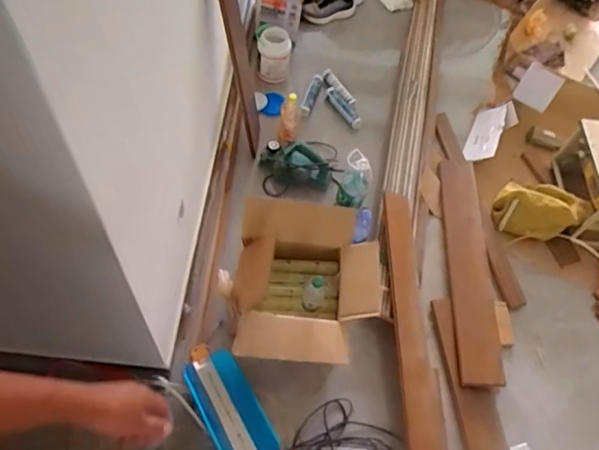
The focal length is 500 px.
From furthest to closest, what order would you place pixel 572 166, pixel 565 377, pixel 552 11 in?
pixel 552 11, pixel 572 166, pixel 565 377

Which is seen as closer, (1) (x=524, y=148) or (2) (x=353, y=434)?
(2) (x=353, y=434)

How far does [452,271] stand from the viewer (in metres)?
1.756

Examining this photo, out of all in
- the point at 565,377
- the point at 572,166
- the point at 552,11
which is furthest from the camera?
the point at 552,11

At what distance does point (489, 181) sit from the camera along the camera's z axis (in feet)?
6.874

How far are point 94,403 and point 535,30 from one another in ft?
7.754

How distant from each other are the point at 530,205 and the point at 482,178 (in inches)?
15.05

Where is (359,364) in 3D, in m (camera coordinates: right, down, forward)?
(0.188, 0.440, 1.590)

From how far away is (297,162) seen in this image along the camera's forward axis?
189.6 centimetres

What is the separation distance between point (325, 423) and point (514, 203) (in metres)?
0.995

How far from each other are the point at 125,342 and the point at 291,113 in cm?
99.9

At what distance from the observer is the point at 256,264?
1.513 m

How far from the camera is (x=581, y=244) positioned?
1796mm

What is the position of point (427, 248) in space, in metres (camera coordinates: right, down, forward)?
(0.447, 0.080, 1.766)

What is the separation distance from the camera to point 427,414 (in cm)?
148.1

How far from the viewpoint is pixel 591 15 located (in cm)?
236.2

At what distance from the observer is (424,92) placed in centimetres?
204.6

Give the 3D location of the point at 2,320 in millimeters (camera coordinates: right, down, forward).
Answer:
(-649, 209, 1102)

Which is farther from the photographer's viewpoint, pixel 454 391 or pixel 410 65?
pixel 410 65

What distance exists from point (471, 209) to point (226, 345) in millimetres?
1015

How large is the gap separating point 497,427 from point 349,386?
45.6cm

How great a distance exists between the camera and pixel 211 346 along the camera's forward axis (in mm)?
1531

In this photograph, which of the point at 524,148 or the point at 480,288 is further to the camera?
the point at 524,148
